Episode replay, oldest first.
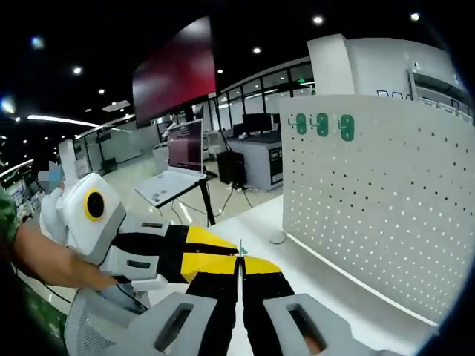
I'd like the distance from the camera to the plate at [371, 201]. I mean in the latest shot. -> 0.20 m
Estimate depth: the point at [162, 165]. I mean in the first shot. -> 3.66 m
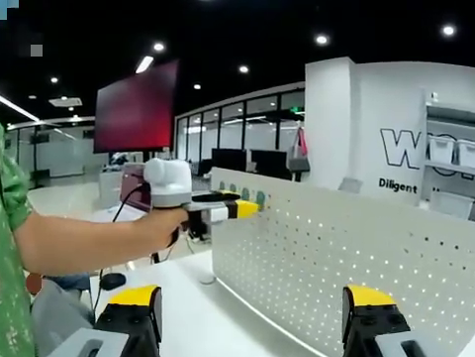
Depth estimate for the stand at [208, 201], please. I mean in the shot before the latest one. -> 0.88 m
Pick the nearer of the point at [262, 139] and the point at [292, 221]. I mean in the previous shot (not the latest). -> the point at [292, 221]
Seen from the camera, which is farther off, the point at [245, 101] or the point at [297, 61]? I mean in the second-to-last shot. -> the point at [245, 101]
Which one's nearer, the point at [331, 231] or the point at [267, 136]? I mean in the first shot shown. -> the point at [331, 231]
